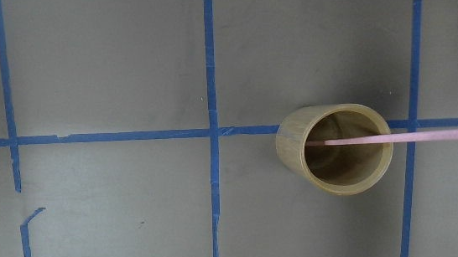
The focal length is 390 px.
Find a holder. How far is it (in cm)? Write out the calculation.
Position in the image: (293, 146)
Edges: (334, 105), (334, 194)
Apparent span = 194 - 105 = 89 px
Physical span ≈ 8.0 cm
Depth = focal length × physical span / apparent span = 390 × 8.0 / 89 = 35.1 cm
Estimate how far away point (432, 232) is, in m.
0.49
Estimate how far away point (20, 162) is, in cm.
48.0
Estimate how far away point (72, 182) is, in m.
0.48
